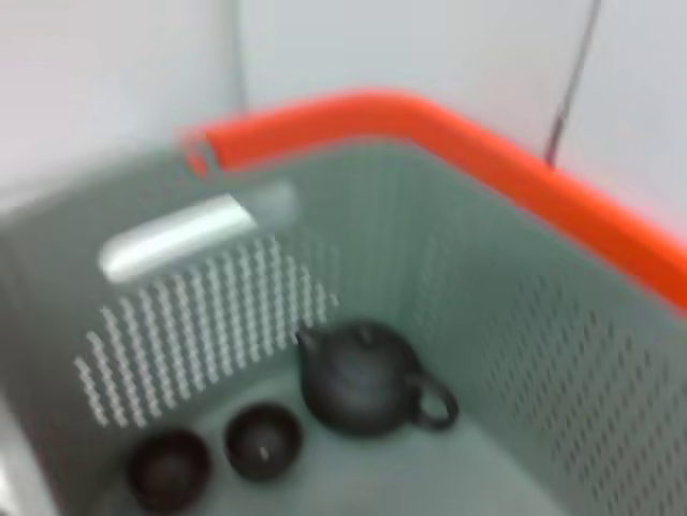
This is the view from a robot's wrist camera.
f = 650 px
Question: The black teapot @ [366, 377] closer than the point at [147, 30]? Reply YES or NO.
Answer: YES

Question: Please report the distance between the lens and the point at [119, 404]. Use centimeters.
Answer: 37.3 centimeters

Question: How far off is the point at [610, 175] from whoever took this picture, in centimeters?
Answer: 30.4 centimeters

